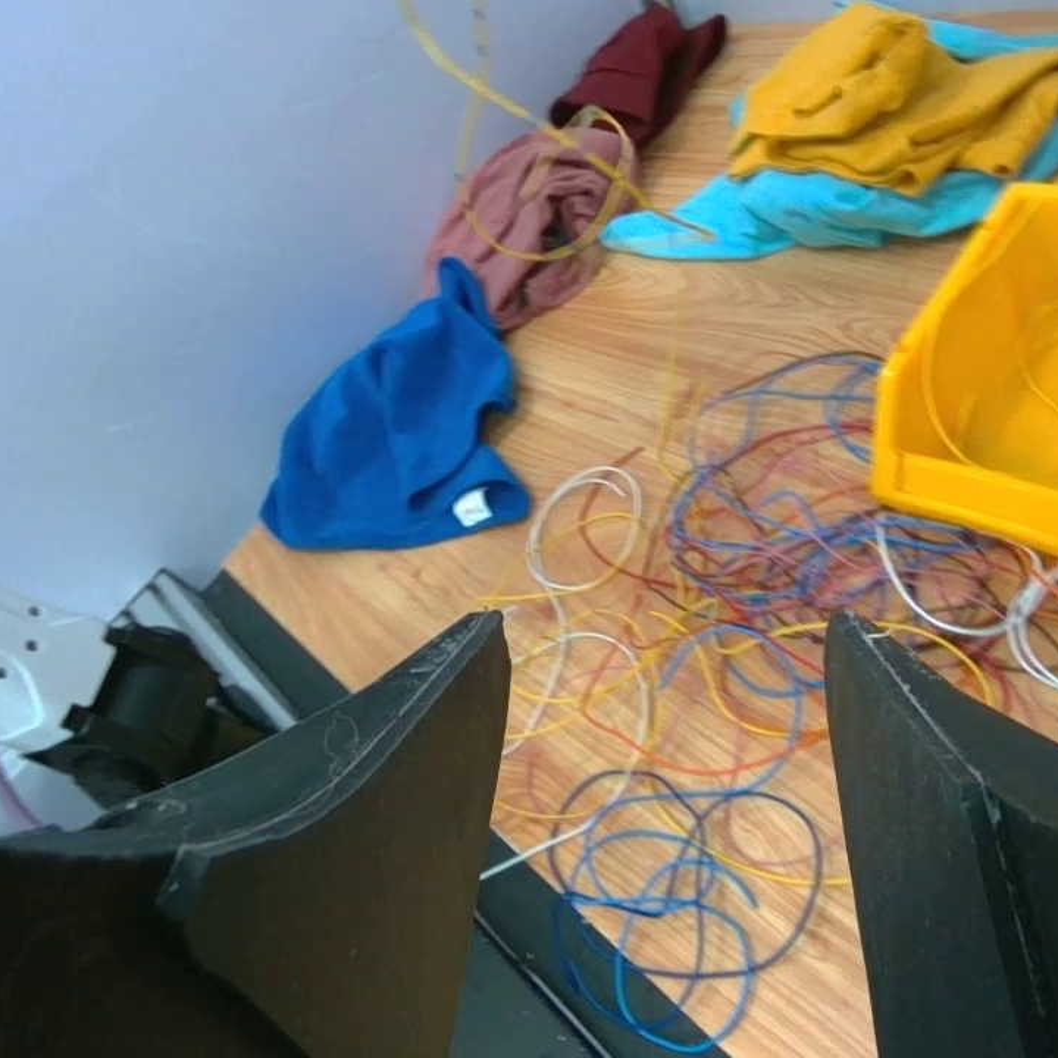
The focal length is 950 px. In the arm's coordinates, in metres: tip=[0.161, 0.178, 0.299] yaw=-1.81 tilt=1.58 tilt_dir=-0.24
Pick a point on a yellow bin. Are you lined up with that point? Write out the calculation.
Yellow bin: at (1033, 354)
Where the gripper would land if lowered vertically: (1002, 1023)
Gap right in the picture: about 0.091 m
Gap up in the picture: about 0.325 m
Picture right, in the arm's axes = (cos(yaw), sin(yaw)) = (cos(-1.81), sin(-1.81)) = (-0.237, -0.972)
Picture up, in the arm's axes = (-sin(yaw), cos(yaw)) = (0.972, -0.237)
Move = gap right * picture right + gap up * picture up = 0.091 * (-0.237, -0.972) + 0.325 * (0.972, -0.237) = (0.294, -0.165) m
New position = tip + move = (0.161, 0.178) + (0.294, -0.165) = (0.455, 0.013) m
Distance to move = sqrt(0.294^2 + (-0.165)^2) = 0.337 m
Lined up (within 0.02 m)? 0.337 >= 0.02, so no
